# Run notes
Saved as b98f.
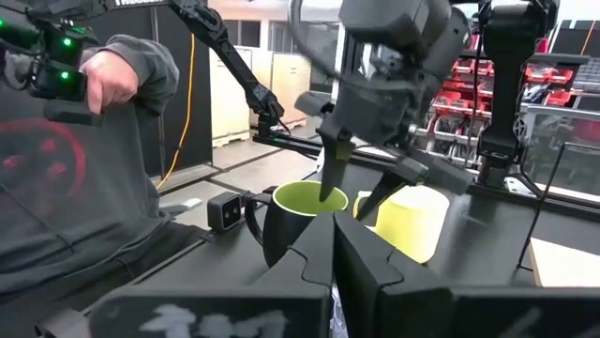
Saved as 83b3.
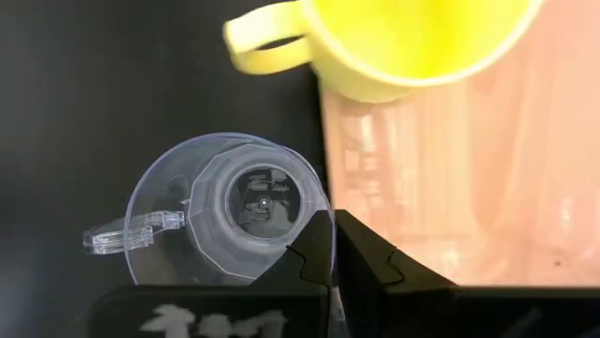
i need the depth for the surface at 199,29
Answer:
The surface at 199,29 sits about 0.23 m away.
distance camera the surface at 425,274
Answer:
Its depth is about 0.06 m.
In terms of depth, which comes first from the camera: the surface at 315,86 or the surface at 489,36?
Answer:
It looks like the surface at 489,36 is nearer.
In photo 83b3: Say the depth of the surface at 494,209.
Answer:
The depth is 0.20 m.
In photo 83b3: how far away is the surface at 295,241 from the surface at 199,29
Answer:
Around 0.21 m, point to point.
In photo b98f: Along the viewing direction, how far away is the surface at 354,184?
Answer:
Roughly 0.63 m.
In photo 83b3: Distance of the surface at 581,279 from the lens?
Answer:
It's about 0.20 m away.
